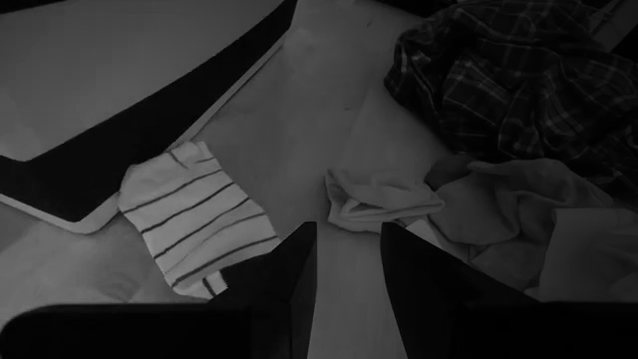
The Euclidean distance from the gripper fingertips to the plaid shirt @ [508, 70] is 0.328 m.
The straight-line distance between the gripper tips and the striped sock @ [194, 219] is 0.165 m.
